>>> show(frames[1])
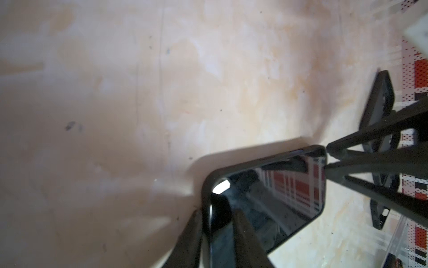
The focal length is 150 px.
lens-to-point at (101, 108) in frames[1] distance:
2.8 inches
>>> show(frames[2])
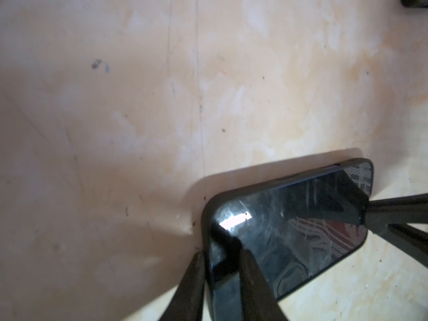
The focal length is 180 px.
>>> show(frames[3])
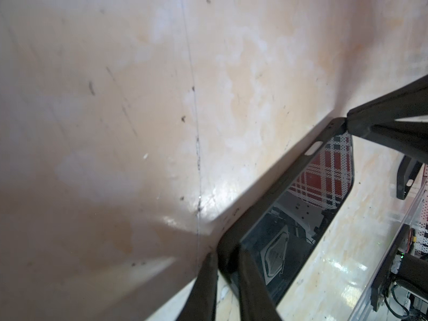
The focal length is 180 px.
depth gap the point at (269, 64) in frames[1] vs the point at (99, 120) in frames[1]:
2.2 inches
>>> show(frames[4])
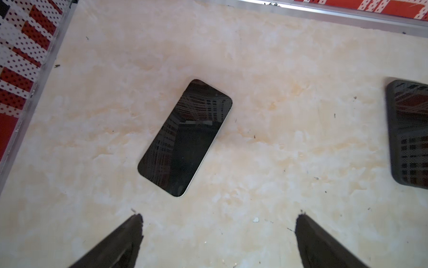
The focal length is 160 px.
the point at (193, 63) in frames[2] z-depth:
3.3 inches
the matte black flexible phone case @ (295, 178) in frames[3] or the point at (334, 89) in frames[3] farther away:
The point at (334, 89) in frames[3]
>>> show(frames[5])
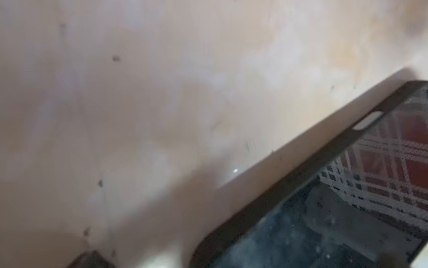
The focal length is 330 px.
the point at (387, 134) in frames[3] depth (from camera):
4.9 inches
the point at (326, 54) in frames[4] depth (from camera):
10.3 inches
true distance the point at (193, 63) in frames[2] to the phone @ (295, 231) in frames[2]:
4.3 inches
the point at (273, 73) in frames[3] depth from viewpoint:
3.9 inches
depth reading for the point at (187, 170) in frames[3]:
3.3 inches
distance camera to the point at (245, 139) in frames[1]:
4.6 inches
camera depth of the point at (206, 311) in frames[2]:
4.1 inches
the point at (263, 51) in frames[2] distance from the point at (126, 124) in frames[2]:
3.1 inches
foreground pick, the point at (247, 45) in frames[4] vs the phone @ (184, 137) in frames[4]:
The phone @ (184, 137) in frames[4]
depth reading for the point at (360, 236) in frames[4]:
8.0 inches
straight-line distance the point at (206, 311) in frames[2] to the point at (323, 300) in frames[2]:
4.6 inches
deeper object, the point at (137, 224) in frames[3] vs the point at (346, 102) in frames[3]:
The point at (346, 102) in frames[3]
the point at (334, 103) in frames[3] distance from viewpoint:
5.5 inches
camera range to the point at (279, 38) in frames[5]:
4.9 inches
